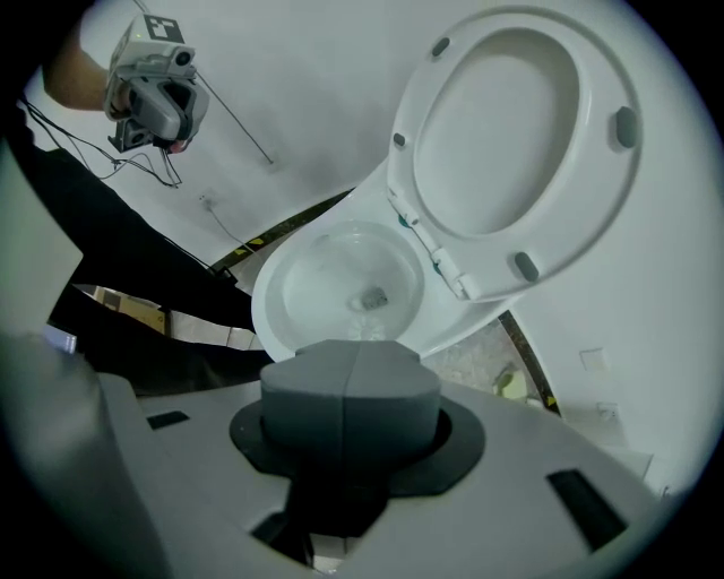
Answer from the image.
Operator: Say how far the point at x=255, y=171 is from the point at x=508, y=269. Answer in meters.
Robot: Somewhere around 0.897 meters.
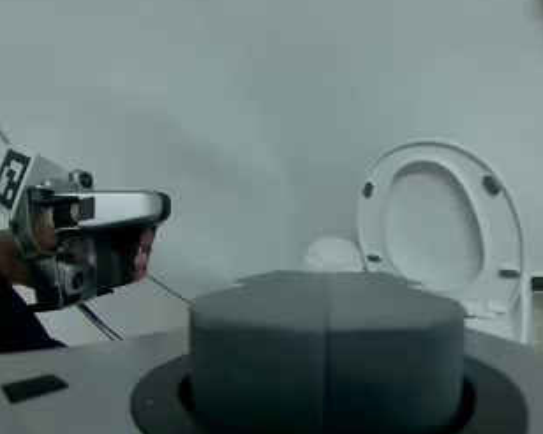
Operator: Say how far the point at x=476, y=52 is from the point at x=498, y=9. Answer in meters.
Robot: Somewhere around 0.117 meters.
